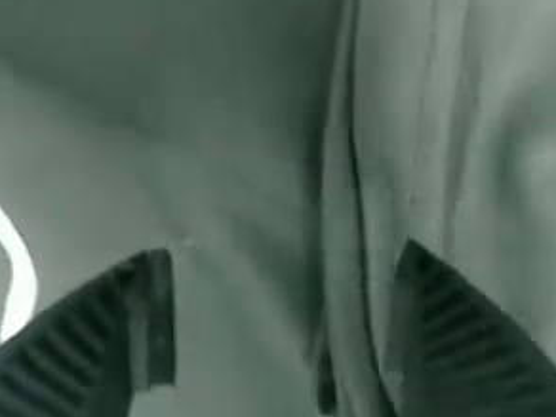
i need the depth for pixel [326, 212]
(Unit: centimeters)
16.2 centimetres
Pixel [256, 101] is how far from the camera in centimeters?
15.6 centimetres
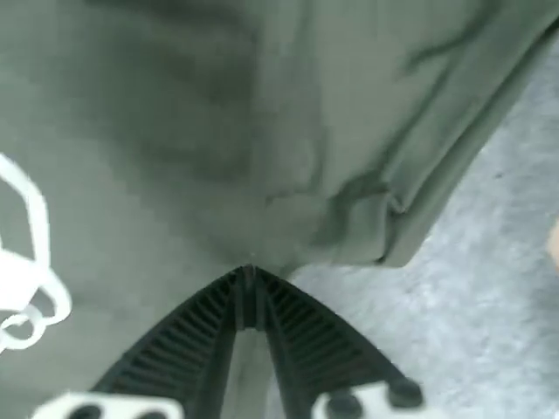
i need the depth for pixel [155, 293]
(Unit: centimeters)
16.8 centimetres
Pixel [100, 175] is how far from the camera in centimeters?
15.3 centimetres
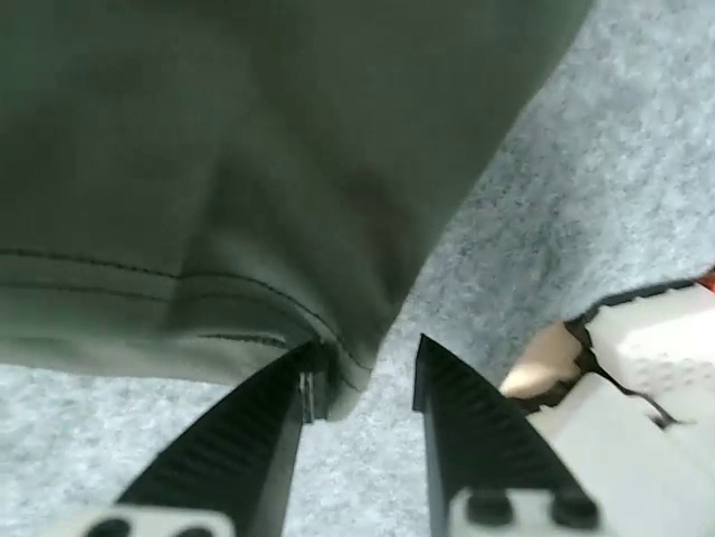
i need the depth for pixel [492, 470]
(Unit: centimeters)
8.5 centimetres
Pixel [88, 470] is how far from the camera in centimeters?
13.9 centimetres
